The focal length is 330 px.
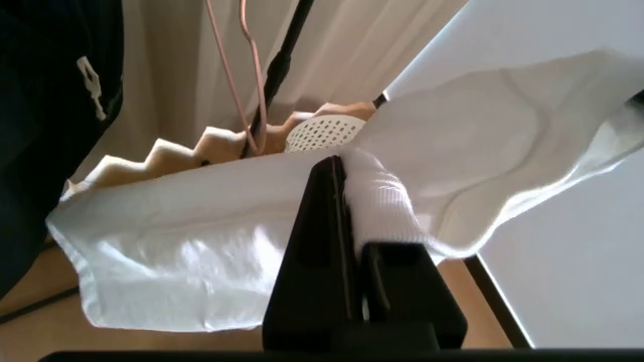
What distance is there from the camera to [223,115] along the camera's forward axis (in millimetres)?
1278

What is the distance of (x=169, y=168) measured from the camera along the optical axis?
1.26 metres

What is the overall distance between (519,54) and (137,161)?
4.633ft

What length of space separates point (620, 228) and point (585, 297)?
29.9 cm

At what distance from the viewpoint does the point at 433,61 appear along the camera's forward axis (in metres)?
1.38

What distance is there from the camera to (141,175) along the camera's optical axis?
1.22 metres

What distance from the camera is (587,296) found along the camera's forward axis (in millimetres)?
1150

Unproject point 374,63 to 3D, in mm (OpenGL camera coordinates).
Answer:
(232, 485, -1357)

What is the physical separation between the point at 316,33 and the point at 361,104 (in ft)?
2.31

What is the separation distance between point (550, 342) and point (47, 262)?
185.8cm

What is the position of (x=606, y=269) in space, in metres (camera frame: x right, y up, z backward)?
(0.962, -0.302, -1.081)

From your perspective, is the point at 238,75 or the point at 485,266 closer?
the point at 238,75

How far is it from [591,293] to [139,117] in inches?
64.58

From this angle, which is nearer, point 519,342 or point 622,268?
point 622,268

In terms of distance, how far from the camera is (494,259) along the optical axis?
140.9 centimetres

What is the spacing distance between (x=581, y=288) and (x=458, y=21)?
3.541 ft

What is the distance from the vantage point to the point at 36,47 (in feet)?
1.08

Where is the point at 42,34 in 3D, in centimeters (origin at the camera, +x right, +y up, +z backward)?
(-28.3, 14.9, -33.2)

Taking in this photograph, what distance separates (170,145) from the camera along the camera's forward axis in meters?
1.27

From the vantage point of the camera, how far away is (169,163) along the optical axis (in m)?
1.28
